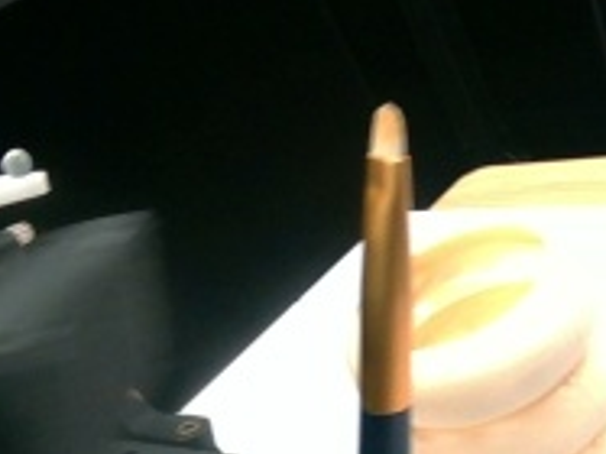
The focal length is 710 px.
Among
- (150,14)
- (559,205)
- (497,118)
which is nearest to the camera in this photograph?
(559,205)

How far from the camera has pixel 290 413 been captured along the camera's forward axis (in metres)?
0.427

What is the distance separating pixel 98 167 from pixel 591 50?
0.927 meters

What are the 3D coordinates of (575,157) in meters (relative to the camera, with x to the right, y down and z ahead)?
(0.583, -0.149, 1.471)

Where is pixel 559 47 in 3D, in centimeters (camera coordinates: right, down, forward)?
(50.4, -35.2, 136.8)

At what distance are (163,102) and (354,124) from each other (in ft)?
1.344

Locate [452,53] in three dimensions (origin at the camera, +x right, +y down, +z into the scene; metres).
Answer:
(0.309, -0.354, 1.454)

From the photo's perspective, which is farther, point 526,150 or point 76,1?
point 526,150

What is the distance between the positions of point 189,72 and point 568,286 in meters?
1.082

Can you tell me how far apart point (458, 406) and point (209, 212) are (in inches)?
42.04

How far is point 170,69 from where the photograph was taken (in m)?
1.218

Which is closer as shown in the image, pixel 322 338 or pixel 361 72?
pixel 322 338

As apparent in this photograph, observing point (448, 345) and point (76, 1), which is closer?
point (448, 345)

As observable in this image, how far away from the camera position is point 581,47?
4.394ft

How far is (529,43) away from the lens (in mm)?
1392

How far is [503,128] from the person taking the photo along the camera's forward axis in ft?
5.023

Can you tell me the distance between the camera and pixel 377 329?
8.6 centimetres

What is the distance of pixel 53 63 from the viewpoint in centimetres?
110.2

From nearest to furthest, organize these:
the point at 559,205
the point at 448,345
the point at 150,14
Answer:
1. the point at 448,345
2. the point at 559,205
3. the point at 150,14

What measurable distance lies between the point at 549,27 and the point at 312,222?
1.949 feet

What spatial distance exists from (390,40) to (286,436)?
1178 millimetres

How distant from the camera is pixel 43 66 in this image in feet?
3.588

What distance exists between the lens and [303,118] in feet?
4.525
